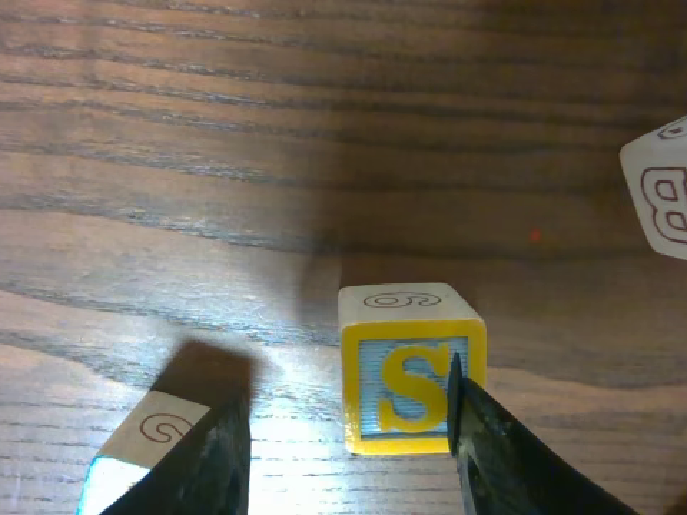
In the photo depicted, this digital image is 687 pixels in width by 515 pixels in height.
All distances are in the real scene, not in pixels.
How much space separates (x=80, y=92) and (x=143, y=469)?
0.295 ft

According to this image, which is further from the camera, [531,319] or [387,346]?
[531,319]

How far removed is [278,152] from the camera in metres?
0.116

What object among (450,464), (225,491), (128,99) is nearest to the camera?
(225,491)

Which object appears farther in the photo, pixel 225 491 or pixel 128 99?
pixel 128 99

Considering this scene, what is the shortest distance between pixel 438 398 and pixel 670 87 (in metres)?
0.096

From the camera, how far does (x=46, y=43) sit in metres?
0.110

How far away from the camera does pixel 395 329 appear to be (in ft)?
0.312

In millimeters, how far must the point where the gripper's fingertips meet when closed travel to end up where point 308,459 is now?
45

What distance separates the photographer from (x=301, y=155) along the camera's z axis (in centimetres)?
11.6

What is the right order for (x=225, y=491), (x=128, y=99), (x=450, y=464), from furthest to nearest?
1. (x=450, y=464)
2. (x=128, y=99)
3. (x=225, y=491)

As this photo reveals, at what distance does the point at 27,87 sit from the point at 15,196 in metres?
0.027

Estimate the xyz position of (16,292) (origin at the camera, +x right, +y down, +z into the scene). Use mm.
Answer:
(-87, 9, 121)

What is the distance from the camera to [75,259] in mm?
120

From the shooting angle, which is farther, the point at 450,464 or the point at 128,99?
the point at 450,464

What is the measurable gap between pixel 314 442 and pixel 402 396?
0.151 feet

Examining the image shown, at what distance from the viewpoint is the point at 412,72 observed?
0.371 ft

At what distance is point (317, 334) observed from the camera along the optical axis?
0.125 meters

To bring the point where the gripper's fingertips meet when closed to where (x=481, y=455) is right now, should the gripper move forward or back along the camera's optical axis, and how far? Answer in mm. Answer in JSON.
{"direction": "back", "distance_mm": 19}

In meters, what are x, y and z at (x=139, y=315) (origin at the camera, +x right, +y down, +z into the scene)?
(-0.054, 0.015, 0.123)

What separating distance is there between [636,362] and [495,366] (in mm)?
39

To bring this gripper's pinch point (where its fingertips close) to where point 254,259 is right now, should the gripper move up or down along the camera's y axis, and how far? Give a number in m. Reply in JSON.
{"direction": "up", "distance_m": 0.034}

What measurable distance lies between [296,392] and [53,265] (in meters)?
0.073

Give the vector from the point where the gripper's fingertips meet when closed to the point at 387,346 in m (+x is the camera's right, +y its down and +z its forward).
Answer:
(0.010, -0.016, 0.000)

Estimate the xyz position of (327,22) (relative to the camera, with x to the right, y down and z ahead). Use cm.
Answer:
(-0.4, -5.6, 11.0)

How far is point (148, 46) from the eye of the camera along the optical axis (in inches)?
4.35

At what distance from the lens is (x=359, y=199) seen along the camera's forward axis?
118mm
